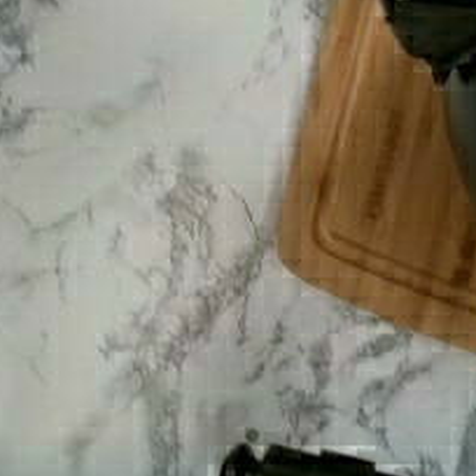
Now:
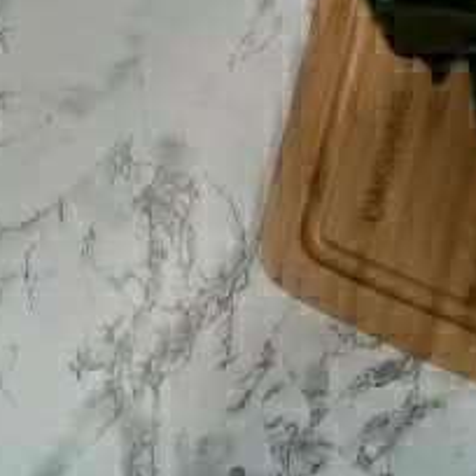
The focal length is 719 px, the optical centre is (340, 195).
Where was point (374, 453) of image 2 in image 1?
[371, 412]
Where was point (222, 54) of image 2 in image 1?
[236, 77]
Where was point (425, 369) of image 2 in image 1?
[415, 340]
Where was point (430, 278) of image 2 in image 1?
[421, 265]
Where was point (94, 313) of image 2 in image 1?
[121, 302]
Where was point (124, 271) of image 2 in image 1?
[149, 265]
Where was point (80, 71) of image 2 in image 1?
[106, 89]
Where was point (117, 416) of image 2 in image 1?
[143, 390]
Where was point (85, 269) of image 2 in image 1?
[112, 263]
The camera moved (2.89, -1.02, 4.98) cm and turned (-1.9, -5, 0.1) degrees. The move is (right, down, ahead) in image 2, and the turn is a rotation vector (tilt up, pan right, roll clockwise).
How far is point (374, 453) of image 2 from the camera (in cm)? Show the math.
In image 1: (371, 412)
Lens distortion: small
With the camera's turn undone = (371, 412) rotated by (1.9, 5, -0.1) degrees = (434, 388)
Shift in y = 388 − 453 = -65 px
Pixels from centre = 388 − 195 = 193 px
Depth = (focal length × move down − pixels from centre × move ahead) ÷ shift = (719 × (-1.02) − 193 × 4.98) ÷ (-65) = (-733.38 − 961.14) ÷ (-65) = -1694.52 ÷ (-65) = 26.1 cm
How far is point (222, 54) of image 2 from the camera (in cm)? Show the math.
In image 1: (236, 77)
Lens distortion: small
With the camera's turn undone = (236, 77) rotated by (1.9, 5, -0.1) degrees = (299, 54)
Shift in x = 299 − 222 = 77 px
Pixels from centre = 299 − 340 = -41 px
Depth = (focal length × move right − pixels from centre × move ahead) ÷ shift = (719 × 2.89 − (-41) × 4.98) ÷ 77 = (2077.91 − (-204.18)) ÷ 77 = 2282.09 ÷ 77 = 29.6 cm
